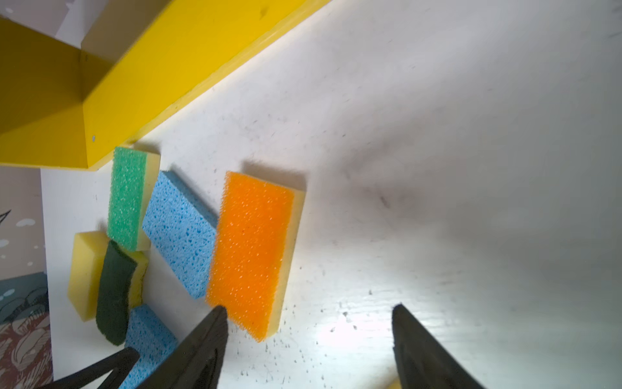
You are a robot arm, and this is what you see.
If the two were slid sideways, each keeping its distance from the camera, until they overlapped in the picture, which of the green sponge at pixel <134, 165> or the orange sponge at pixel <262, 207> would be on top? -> the orange sponge
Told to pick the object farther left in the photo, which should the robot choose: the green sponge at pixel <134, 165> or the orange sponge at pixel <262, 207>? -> the green sponge
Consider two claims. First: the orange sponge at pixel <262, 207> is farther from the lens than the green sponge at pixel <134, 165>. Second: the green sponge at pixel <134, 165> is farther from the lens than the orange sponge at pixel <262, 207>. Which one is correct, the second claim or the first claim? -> the second claim
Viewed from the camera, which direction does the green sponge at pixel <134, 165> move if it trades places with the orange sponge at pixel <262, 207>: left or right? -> right
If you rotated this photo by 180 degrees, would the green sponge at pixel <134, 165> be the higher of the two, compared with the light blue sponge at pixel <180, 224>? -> no
